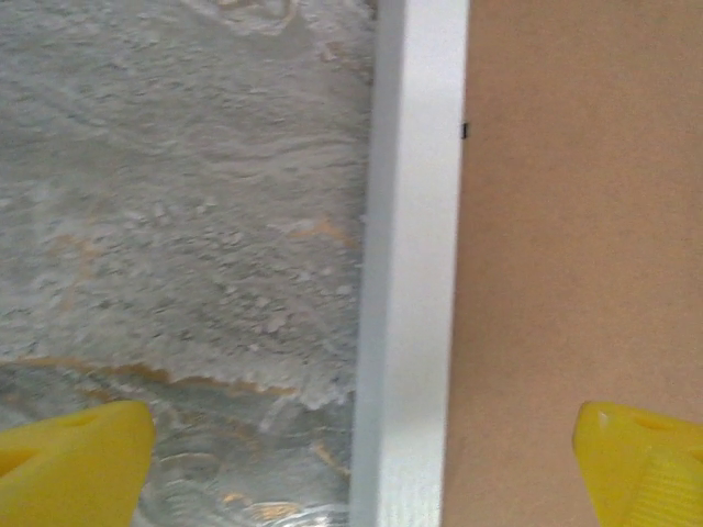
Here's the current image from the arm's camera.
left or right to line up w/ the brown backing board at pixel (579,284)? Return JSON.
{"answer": "right"}
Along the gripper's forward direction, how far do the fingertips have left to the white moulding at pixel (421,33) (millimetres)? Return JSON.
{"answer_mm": 60}
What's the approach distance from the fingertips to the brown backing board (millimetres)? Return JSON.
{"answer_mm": 71}
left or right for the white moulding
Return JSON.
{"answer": "right"}
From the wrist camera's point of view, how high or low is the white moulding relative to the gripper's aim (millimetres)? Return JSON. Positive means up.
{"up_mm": 78}
